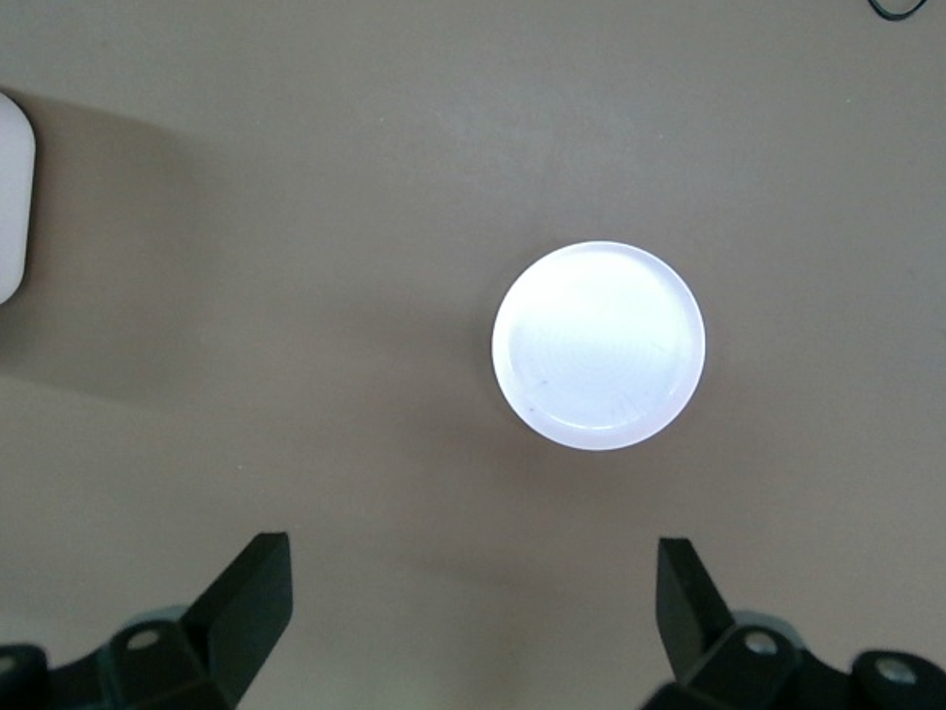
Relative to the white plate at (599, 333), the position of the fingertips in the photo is lower.
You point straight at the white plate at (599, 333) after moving 8 centimetres right and 1 centimetre up.
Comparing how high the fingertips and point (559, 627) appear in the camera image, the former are higher.
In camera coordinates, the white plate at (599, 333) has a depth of 56 centimetres.
